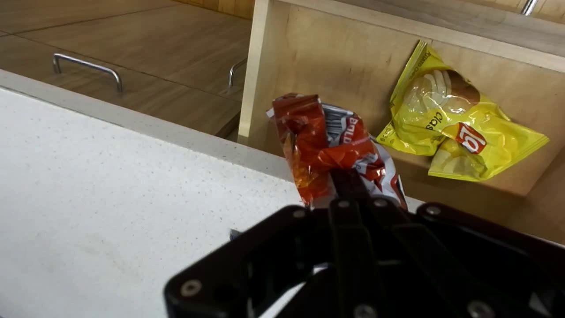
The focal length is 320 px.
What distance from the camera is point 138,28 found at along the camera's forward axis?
0.700m

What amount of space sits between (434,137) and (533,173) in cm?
13.1

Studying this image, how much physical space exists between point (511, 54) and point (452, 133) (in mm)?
122

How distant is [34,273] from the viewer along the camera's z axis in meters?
0.512

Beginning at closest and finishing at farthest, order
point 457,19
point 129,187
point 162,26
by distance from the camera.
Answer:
point 457,19, point 129,187, point 162,26

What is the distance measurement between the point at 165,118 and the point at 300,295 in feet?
1.212

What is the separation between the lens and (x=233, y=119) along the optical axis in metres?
0.449

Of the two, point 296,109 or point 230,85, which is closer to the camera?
point 296,109

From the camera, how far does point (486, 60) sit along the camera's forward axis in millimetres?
356

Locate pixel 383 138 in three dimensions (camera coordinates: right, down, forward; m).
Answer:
(0.129, -0.026, 0.422)

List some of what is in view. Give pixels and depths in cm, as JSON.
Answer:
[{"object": "yellow chip bag", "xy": [468, 119], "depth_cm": 35.3}]

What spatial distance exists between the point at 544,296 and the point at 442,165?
1.097 ft

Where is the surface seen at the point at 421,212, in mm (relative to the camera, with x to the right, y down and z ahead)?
(52, 20, 123)

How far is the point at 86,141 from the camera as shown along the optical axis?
34.2cm

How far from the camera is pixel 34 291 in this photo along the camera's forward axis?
1.772 feet

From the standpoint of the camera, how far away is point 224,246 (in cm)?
10.3

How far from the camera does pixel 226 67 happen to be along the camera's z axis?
613mm

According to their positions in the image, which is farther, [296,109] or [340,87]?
[340,87]
